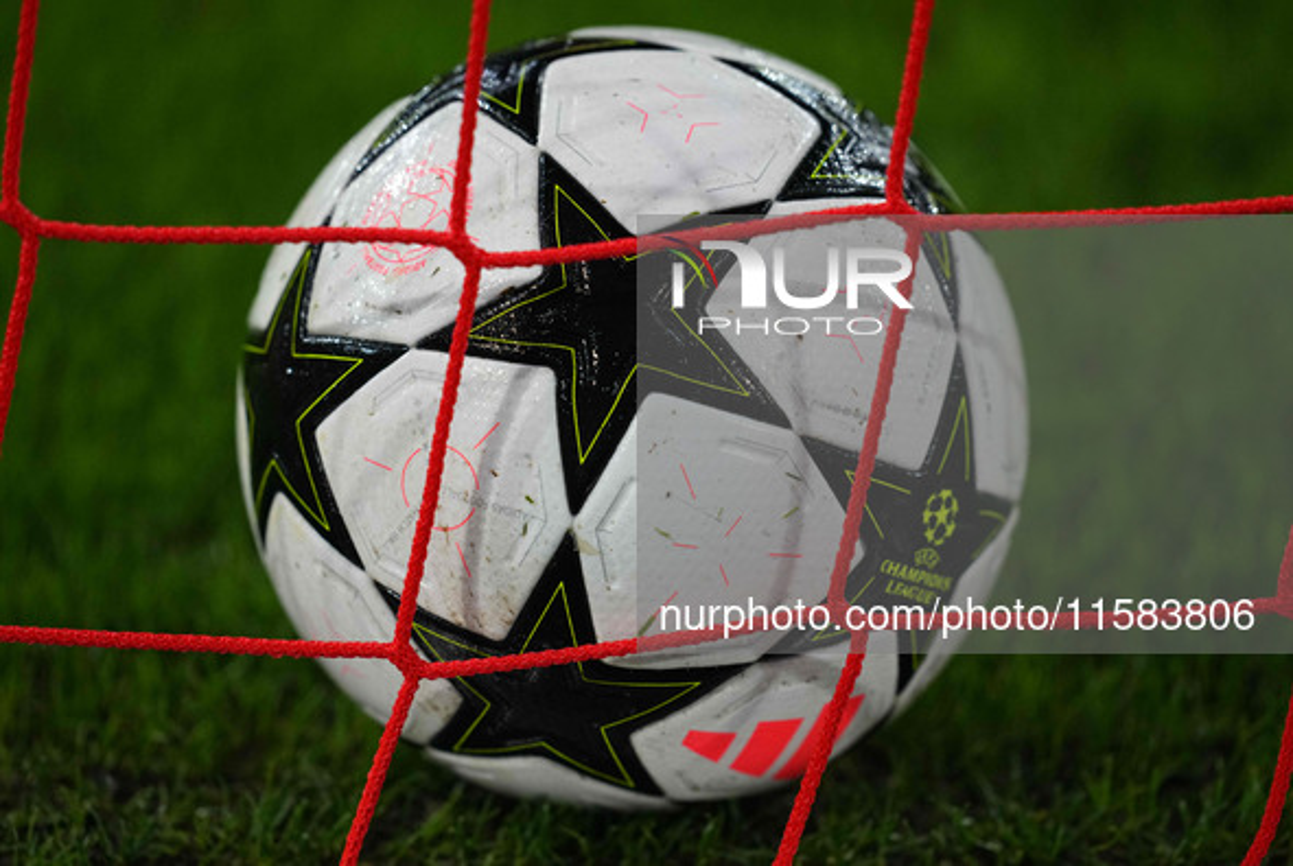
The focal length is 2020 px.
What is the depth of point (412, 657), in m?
0.57
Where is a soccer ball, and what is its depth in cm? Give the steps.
Location: (624, 416)
Opposite edges: (296, 219), (952, 639)
Size in the image = √((952 - 296)² + (639 - 219)²) = 779 px
Real size ≈ 21.8 cm
Depth = focal length · real size / size in the image = 2020 · 21.8 / 779 = 56.5 cm
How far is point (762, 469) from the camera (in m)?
0.55
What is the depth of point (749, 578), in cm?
55.2
